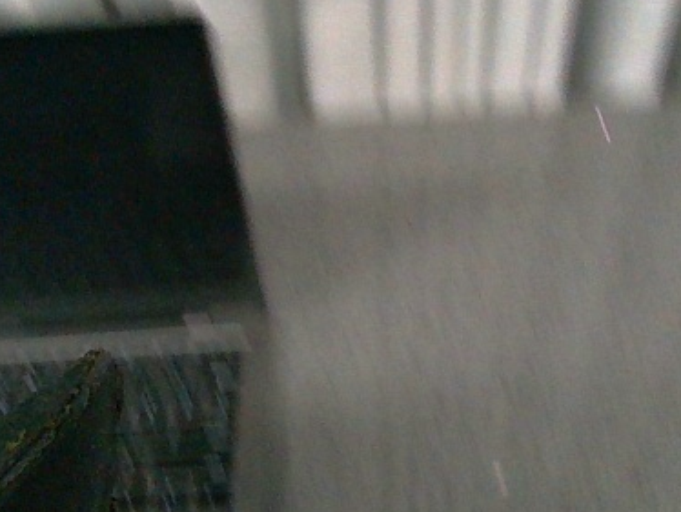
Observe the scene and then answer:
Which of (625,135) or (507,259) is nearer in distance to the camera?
(507,259)

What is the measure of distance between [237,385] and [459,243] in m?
0.180

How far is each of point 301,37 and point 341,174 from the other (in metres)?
0.118

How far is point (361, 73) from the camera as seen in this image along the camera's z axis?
1.886ft

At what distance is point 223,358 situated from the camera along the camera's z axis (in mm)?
408

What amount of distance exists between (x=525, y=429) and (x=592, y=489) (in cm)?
4.3

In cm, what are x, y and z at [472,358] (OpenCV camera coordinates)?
(7.4, 5.7, 41.2)

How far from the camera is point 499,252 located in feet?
1.565

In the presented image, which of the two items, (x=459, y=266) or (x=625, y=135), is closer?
(x=459, y=266)

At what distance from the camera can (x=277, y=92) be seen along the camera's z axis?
604mm

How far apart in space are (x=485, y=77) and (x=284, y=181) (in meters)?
0.187

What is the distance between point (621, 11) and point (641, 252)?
21.6 cm

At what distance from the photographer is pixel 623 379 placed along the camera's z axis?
1.299 ft

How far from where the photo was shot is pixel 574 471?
357 millimetres

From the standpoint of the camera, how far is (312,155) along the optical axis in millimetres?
570

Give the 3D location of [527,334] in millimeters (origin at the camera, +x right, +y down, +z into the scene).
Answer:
(108, 45, 423)

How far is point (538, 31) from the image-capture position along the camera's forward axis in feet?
1.818

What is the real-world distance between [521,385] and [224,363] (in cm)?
16.2

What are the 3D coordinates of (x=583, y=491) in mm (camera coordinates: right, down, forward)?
(115, 111, 349)

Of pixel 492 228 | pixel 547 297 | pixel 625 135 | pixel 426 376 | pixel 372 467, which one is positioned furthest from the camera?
pixel 625 135

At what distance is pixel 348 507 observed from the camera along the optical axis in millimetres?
347

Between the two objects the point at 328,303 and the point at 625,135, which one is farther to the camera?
the point at 625,135

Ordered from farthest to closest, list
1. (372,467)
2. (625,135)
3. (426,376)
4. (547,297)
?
1. (625,135)
2. (547,297)
3. (426,376)
4. (372,467)
